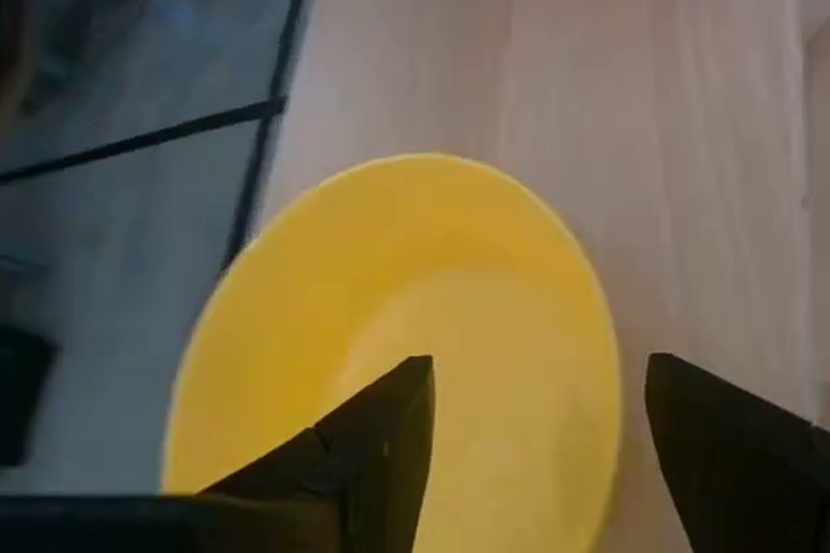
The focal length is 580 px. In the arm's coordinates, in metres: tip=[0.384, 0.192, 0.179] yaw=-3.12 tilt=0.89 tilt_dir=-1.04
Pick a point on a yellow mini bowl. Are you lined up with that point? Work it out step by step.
Yellow mini bowl: pixel (437, 279)
Where the gripper would land if it went straight down: (613, 411)
Offset right in the picture: about -0.051 m
Offset up in the picture: about 0.044 m
Picture right, in the arm's axes = (cos(yaw), sin(yaw)) = (cos(-3.12), sin(-3.12)) = (-1.000, -0.022)
Picture up, in the arm's axes = (-sin(yaw), cos(yaw)) = (0.022, -1.000)
Move = offset right * picture right + offset up * picture up = -0.051 * (-1.000, -0.022) + 0.044 * (0.022, -1.000) = (0.052, -0.043) m
New position = tip + move = (0.384, 0.192) + (0.052, -0.043) = (0.436, 0.149) m
Distance to move = sqrt(0.052^2 + (-0.043)^2) = 0.067 m
Lined up (within 0.02 m)? 0.067 >= 0.02, so no
